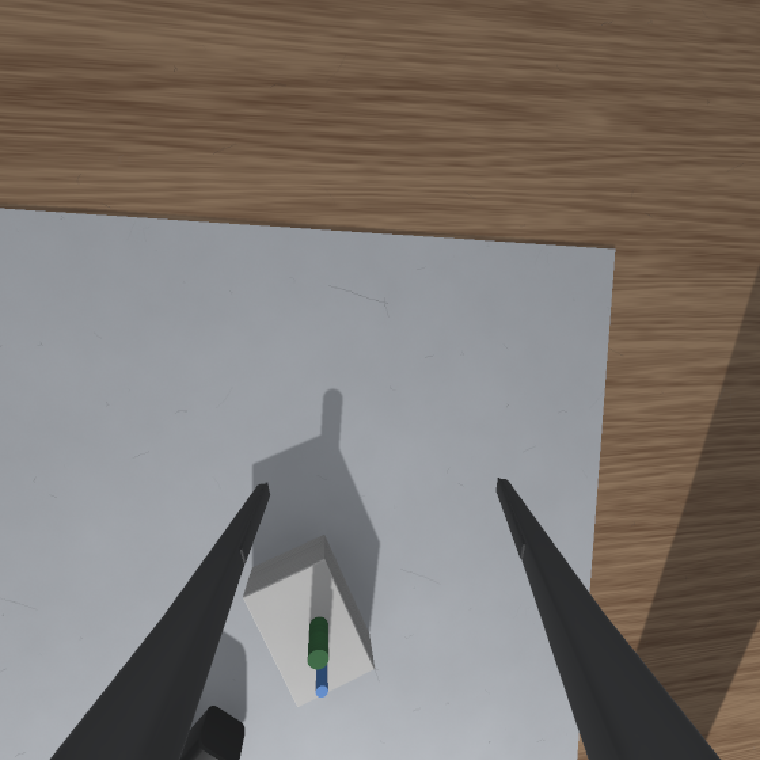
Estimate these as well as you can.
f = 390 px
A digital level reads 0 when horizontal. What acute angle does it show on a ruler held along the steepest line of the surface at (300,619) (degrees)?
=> approximately 0°
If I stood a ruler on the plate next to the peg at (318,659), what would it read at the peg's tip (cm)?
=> approximately 2 centimeters
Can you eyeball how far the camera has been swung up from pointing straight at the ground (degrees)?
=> approximately 10°
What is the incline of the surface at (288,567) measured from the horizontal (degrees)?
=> approximately 89°
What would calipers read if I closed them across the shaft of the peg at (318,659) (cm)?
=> approximately 1 centimeter
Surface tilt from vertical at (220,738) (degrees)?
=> approximately 0°
